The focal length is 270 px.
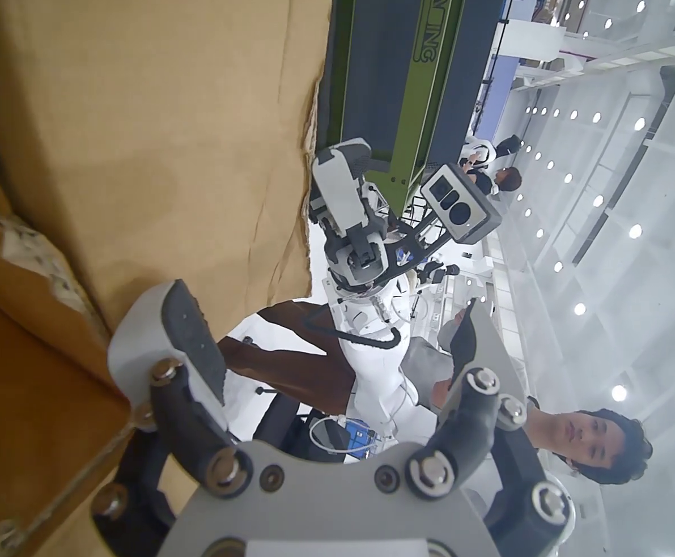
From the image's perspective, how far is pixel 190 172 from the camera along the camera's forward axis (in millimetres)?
105

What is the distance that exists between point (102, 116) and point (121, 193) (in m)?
0.022

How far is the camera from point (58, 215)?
7.2 centimetres

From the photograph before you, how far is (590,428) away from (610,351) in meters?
4.390

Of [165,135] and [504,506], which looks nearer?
[504,506]

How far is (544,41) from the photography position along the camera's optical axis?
5.346m

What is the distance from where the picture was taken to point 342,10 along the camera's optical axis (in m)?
0.790

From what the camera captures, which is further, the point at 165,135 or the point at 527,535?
the point at 165,135

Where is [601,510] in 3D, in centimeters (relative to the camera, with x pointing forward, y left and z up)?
(291.5, -330.7, -288.1)

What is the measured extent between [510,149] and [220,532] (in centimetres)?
352.5

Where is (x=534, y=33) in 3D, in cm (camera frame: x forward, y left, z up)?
(528.1, -407.2, 507.5)

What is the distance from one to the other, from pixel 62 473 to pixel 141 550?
0.253 ft

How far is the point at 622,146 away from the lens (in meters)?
4.446

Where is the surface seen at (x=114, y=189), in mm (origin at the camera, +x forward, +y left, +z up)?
(81, 70, 28)

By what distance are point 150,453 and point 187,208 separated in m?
0.088

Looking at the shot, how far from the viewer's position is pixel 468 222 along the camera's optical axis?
0.712ft

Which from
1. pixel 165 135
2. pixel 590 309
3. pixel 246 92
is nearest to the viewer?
pixel 165 135

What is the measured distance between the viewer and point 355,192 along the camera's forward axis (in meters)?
0.171

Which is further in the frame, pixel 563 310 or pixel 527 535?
pixel 563 310

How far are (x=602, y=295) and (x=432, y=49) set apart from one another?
17.677 ft

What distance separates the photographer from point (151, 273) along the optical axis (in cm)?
10.4

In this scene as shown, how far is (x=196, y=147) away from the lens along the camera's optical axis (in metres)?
0.104

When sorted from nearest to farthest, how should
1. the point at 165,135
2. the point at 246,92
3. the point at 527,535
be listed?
the point at 527,535, the point at 165,135, the point at 246,92
